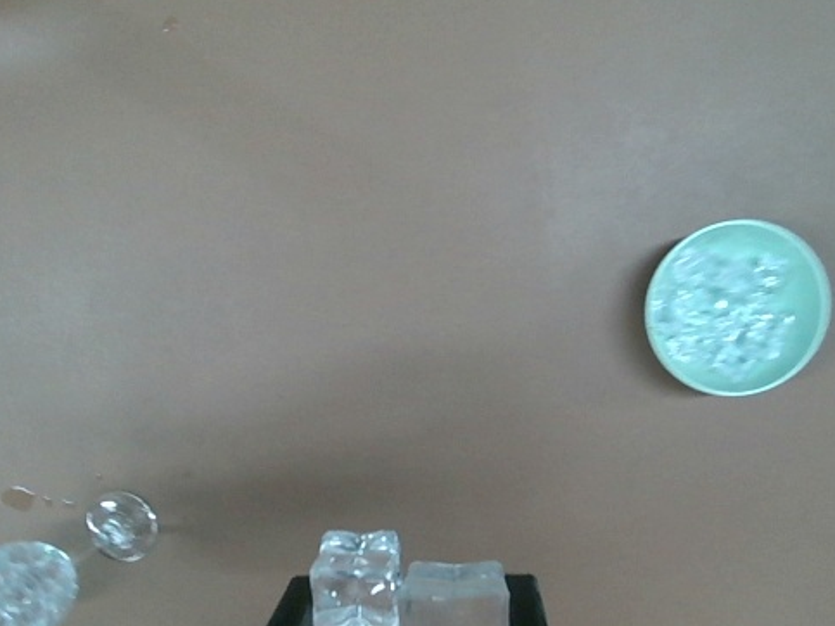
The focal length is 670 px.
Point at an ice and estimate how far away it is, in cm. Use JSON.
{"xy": [355, 571], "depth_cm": 14.9}
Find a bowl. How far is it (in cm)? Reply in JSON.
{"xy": [739, 301], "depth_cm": 52.9}
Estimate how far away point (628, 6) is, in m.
0.530
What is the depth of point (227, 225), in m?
0.588
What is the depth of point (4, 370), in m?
0.631
